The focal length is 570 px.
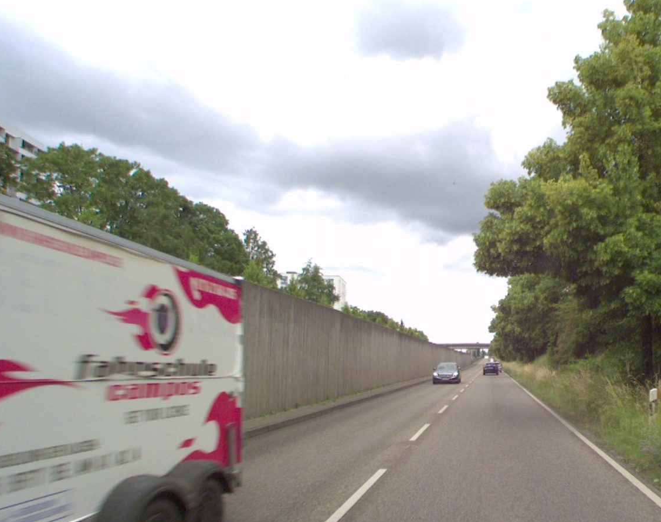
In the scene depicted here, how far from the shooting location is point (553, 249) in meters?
12.6

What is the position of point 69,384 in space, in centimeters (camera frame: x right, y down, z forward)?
(-148, 75, 387)

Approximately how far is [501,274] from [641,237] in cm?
474

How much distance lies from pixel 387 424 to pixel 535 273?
5908 millimetres

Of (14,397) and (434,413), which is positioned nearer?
(14,397)

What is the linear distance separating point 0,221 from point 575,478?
6.15 m

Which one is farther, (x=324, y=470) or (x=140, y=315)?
(x=324, y=470)

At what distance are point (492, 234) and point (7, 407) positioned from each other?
13.4m

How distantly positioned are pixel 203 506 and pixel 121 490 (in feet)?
2.46

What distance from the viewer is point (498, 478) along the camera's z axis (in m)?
6.79

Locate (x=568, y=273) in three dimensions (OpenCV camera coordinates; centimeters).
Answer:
(613, 18, 1389)

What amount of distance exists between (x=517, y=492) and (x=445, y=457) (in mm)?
2716

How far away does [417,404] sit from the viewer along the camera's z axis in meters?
19.9

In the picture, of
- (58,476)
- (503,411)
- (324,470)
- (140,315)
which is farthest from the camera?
(503,411)

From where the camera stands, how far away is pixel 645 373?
13.4 meters

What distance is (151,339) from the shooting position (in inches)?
184

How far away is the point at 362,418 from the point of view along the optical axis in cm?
1543

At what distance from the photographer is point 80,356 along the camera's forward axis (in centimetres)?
396

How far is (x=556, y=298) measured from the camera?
32936 mm

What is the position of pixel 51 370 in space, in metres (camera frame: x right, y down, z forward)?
(-1.60, 0.68, 3.93)

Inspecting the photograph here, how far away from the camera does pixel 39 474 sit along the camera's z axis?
3.85 meters

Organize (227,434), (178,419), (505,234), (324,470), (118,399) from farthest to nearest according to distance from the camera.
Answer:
(505,234)
(324,470)
(227,434)
(178,419)
(118,399)

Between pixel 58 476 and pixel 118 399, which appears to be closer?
pixel 58 476
